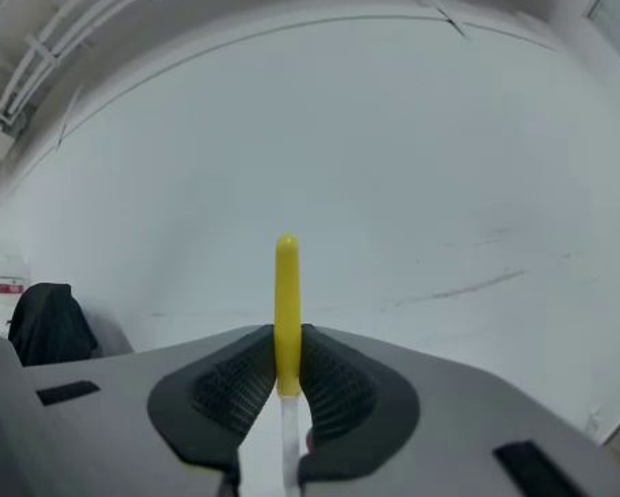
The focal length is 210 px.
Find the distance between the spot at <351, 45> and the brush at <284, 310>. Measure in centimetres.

The distance is about 94.2 cm.

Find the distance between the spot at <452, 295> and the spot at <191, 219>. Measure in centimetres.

The distance is about 70.2 cm.

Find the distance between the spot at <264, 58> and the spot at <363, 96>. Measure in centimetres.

The distance is about 44.9 cm.

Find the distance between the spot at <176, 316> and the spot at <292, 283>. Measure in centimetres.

The distance is about 55.5 cm.

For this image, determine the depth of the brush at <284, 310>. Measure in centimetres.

The depth is 10.0 cm.

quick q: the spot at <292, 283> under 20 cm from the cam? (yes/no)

Yes.

